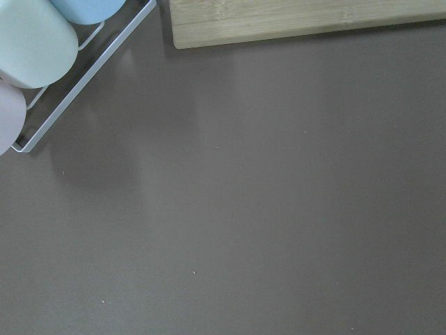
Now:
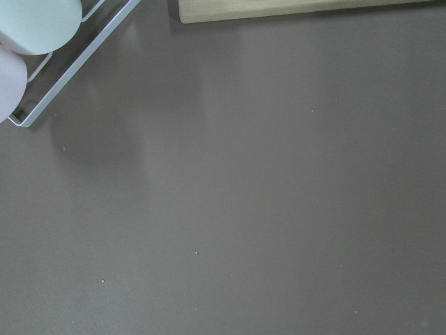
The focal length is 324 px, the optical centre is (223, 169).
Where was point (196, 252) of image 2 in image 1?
[194, 272]
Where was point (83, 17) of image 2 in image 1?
[80, 45]
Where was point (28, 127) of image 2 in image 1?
[28, 152]
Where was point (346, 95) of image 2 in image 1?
[338, 116]
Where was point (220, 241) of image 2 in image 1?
[217, 261]
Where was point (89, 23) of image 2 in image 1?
[86, 51]
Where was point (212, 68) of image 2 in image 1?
[206, 91]
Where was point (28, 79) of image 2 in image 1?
[28, 107]
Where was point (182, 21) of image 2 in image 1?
[177, 47]
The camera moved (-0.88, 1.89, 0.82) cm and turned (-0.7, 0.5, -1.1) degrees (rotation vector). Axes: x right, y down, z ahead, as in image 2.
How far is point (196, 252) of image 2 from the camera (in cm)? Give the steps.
Match in image 1: (194, 272)
Lens distortion: small
With the camera's turn undone = (194, 272) rotated by (0.7, -0.5, 1.1) degrees = (189, 267)
Parallax in y = 267 - 252 = 15 px
Pixels from centre = 267 - 169 = 98 px
Depth = (focal length * move down - pixels from centre * move ahead) / parallax = (324 * 1.89 - 98 * 0.82) / 15 = (612.36 - 80.36) / 15 = 532 / 15 = 35.5 cm
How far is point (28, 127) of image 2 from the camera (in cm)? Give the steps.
Match in image 1: (28, 152)
Lens distortion: small
With the camera's turn undone = (28, 152) rotated by (0.7, -0.5, 1.1) degrees = (24, 144)
Parallax in y = 144 - 127 = 17 px
Pixels from centre = 144 - 169 = -25 px
Depth = (focal length * move down - pixels from centre * move ahead) / parallax = (324 * 1.89 - (-25) * 0.82) / 17 = (612.36 - (-20.5)) / 17 = 632.86 / 17 = 37.2 cm
